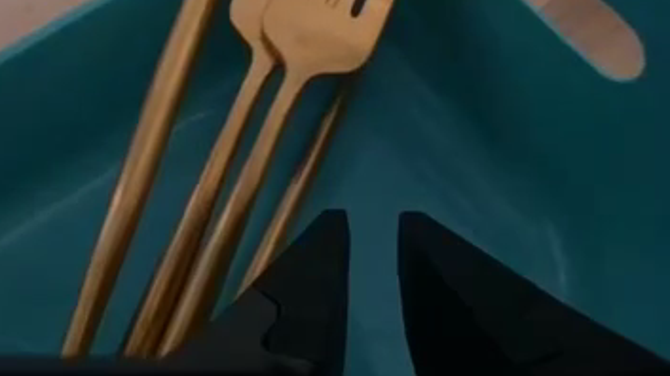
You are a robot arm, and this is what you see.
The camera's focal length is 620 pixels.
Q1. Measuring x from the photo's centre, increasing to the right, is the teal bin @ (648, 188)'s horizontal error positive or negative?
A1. positive

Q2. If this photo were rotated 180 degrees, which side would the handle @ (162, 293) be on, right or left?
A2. right

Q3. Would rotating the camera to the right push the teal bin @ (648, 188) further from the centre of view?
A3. no

